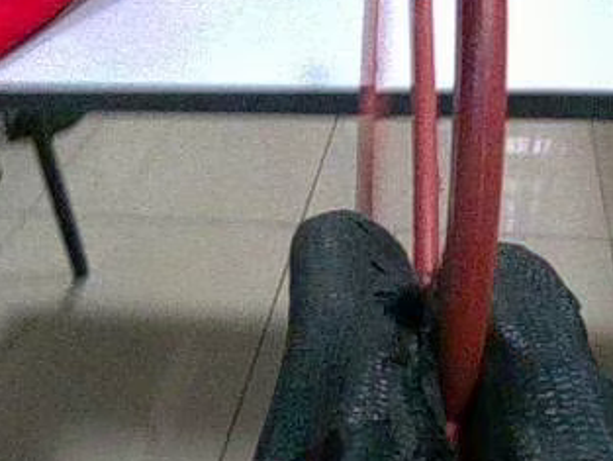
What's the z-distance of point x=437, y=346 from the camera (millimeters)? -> 70 mm.
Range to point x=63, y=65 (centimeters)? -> 40.0 cm.
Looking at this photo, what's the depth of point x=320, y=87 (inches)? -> 14.2 in.
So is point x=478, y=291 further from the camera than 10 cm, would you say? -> No.
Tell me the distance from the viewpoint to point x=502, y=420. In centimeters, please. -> 6.2 cm.
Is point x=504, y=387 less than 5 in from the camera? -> Yes.
